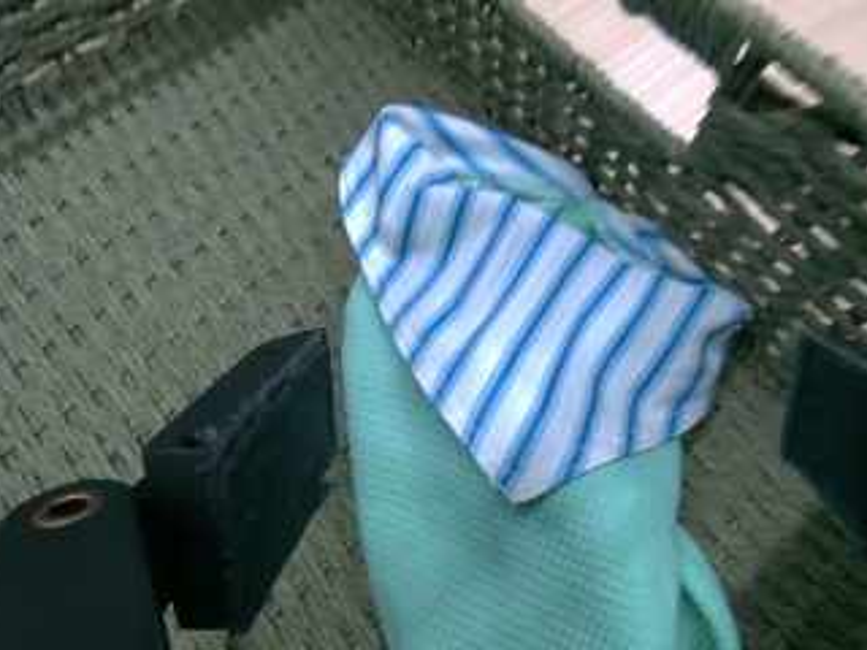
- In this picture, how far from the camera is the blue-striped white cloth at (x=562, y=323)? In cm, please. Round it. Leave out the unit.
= 18
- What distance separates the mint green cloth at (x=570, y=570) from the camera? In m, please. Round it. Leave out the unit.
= 0.15
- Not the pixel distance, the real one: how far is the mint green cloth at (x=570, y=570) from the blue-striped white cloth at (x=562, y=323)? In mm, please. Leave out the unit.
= 69
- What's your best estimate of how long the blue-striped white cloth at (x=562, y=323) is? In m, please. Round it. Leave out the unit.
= 0.14
